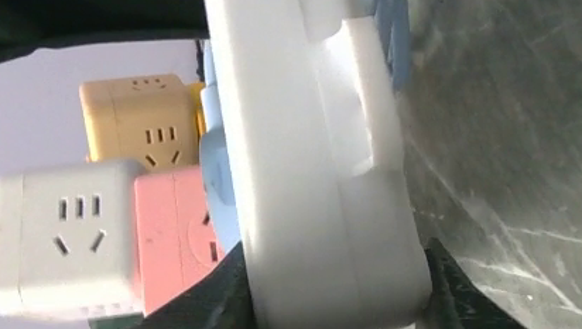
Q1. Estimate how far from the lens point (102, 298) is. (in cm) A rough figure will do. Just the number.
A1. 24

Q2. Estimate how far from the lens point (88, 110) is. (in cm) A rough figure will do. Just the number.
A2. 35

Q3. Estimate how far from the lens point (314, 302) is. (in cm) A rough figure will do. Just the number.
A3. 10

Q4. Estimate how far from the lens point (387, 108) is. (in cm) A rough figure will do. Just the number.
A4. 10

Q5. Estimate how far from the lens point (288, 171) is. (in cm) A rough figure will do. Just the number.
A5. 11

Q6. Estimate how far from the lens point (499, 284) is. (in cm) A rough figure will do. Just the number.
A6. 26

